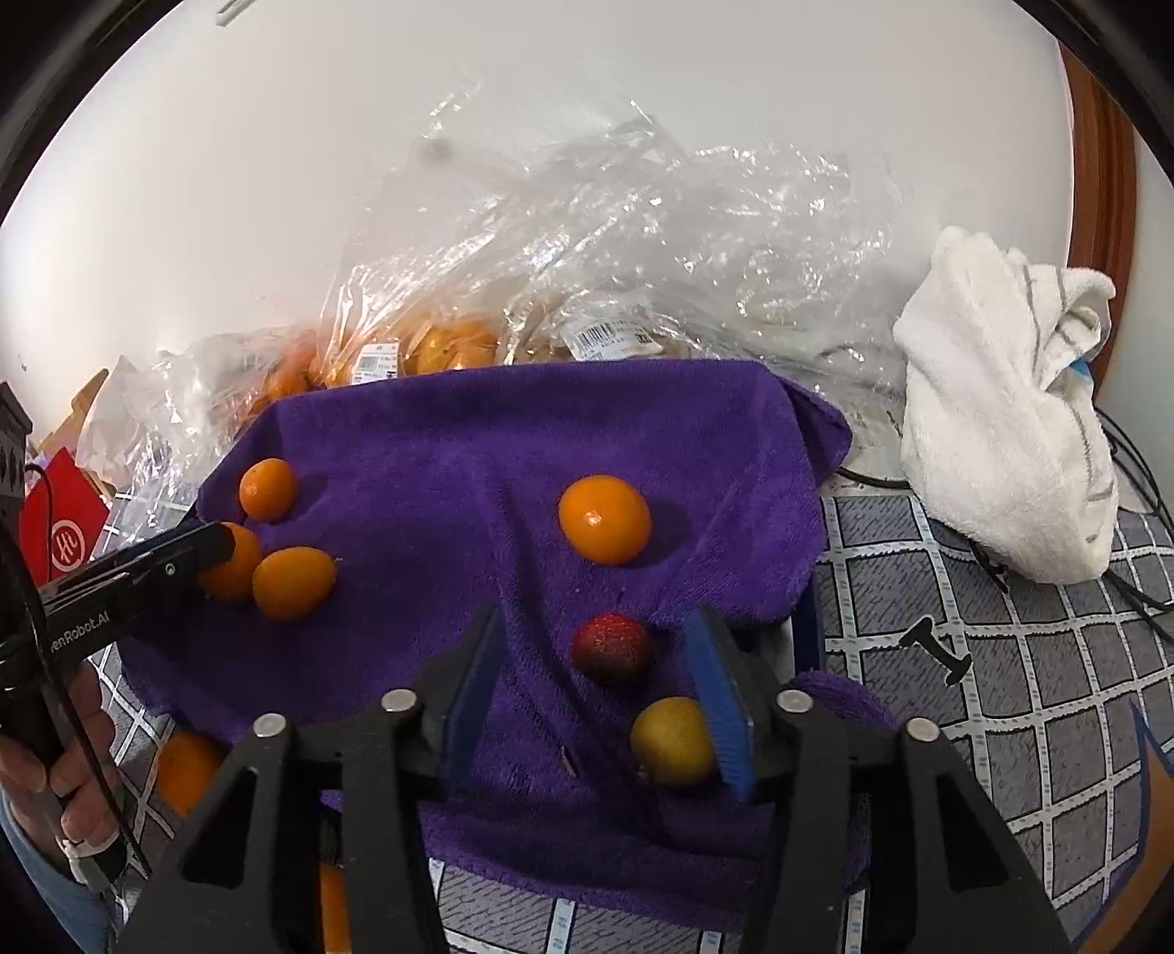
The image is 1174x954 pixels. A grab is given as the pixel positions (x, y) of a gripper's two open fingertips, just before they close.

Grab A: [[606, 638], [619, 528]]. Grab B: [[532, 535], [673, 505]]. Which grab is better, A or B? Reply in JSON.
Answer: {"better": "B", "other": "finger_hits_object"}

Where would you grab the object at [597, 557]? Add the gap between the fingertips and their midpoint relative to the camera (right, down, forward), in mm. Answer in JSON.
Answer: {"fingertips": [[525, 527], [695, 541]], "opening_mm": 68, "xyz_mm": [4, 14, 173]}

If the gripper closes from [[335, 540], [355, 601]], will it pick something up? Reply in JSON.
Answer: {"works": false, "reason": "slips"}

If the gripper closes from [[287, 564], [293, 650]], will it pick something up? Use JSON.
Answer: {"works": true}

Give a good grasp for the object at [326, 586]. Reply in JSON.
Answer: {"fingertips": [[260, 634], [354, 556]]}

